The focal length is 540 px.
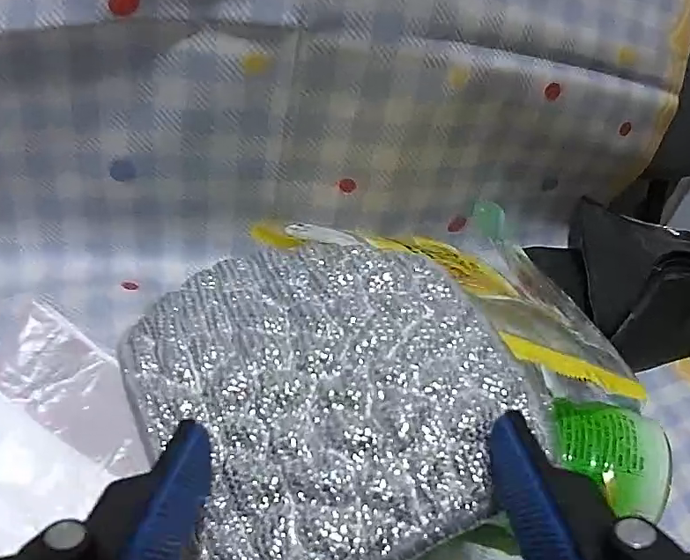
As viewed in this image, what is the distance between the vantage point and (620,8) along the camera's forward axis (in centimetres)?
29.2

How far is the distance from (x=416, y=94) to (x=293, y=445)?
8.83 inches

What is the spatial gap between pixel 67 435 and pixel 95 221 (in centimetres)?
20.3

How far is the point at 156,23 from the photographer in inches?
9.10

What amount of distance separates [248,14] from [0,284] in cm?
20.9

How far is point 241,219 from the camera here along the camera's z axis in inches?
12.75

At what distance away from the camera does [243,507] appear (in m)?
0.110

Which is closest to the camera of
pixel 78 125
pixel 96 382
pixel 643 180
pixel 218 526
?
pixel 218 526

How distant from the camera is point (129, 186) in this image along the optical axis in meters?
0.291

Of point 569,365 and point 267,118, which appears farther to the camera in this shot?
point 267,118

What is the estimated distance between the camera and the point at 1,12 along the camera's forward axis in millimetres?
204

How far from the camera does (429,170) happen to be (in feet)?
1.078

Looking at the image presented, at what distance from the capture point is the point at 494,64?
0.939ft

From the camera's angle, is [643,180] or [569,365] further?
[643,180]

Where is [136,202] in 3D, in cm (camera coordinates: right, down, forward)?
(-12.2, -4.5, 29.9)

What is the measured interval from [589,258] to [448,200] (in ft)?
0.382

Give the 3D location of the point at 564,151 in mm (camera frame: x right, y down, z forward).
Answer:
(153, -91, 351)

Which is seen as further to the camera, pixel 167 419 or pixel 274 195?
pixel 274 195

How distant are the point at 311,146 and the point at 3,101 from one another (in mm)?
174

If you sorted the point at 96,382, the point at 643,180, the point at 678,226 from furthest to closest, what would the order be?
the point at 678,226 > the point at 643,180 > the point at 96,382

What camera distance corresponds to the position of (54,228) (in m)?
0.296

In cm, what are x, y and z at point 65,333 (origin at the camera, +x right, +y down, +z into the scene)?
(-8.2, 1.5, 14.4)

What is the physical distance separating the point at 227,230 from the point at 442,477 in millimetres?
246
